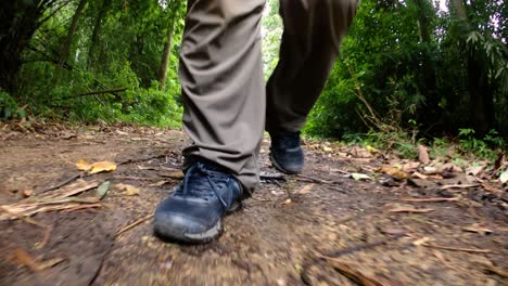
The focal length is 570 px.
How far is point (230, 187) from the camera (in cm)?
103.7
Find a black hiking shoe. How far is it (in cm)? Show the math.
Pixel: (198, 205)
Opposite edges: (162, 237), (231, 176)
Apparent size = sqrt((231 - 162)**2 + (237 - 176)**2) = 92 px
Real size ~ 16.0 cm
Distance from the camera = focal length * real size / apparent size = 570 * 16.0 / 92 = 99.1 cm
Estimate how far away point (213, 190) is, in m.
1.01
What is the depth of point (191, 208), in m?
0.97
